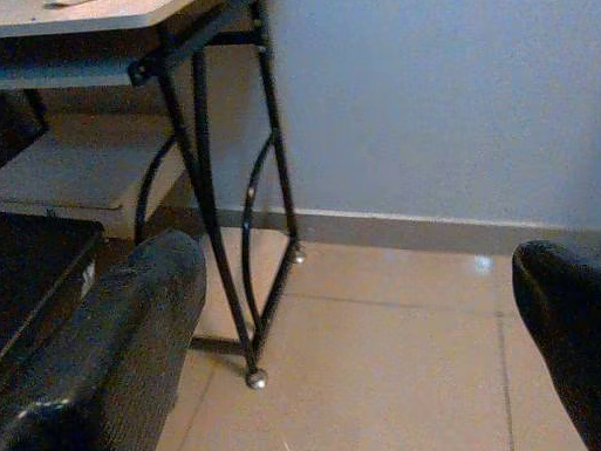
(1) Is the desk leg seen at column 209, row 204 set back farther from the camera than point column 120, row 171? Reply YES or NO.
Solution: NO
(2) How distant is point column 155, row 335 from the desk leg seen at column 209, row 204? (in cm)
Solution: 65.1 cm
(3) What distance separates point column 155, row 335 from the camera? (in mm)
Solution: 74 mm
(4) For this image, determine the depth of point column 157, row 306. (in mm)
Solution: 74 mm
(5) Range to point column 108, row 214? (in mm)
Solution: 883 mm
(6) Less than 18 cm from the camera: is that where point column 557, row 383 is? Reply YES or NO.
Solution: YES
